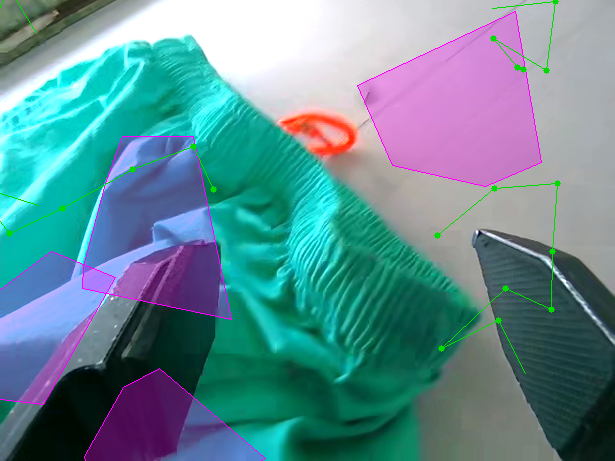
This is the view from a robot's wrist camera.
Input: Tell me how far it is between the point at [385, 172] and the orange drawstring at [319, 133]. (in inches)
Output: ~1.5 inches.
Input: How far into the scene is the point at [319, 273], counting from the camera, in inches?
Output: ~4.1 inches.
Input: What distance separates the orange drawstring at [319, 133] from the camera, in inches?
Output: ~7.2 inches.
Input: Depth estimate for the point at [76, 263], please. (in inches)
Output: ~4.8 inches.
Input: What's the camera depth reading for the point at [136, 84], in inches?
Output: ~5.7 inches.
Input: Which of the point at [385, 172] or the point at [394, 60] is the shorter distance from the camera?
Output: The point at [385, 172].
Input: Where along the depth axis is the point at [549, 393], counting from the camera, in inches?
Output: ~2.8 inches.
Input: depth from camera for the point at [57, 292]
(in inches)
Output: ~4.2 inches.
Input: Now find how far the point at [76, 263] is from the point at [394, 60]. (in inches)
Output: ~6.9 inches.
